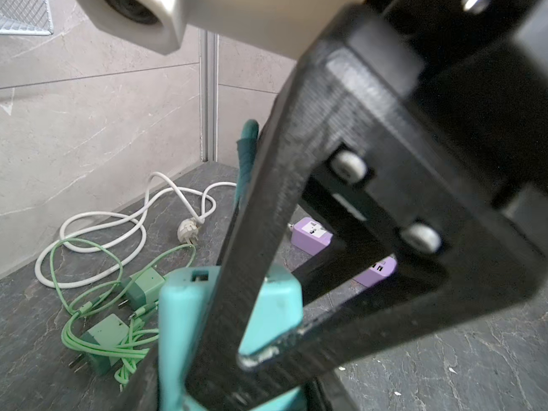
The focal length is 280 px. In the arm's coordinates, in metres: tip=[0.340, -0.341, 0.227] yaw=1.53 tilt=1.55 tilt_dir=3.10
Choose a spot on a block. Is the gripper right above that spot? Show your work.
Block: at (181, 304)
Where the gripper would land: (234, 365)
Gap right in the image: about -0.014 m
Gap up in the image: about -0.006 m (measured parallel to the ground, though from here the point appears above the landing spot)
Image right, in the arm's axes = (cos(yaw), sin(yaw)) = (cos(1.53), sin(1.53)) = (0.041, 0.999)
Image up, in the arm's axes = (-sin(yaw), cos(yaw)) = (-0.999, 0.041)
Move = gap right * image right + gap up * image up = -0.014 * (0.041, 0.999) + (-0.006) * (-0.999, 0.041) = (0.005, -0.014) m
Goal = tip + move = (0.340, -0.341) + (0.005, -0.014) = (0.345, -0.355) m
Distance to move = sqrt(0.005^2 + (-0.014)^2) = 0.015 m
Lined up (within 0.02 m)? 0.015 < 0.02, so yes
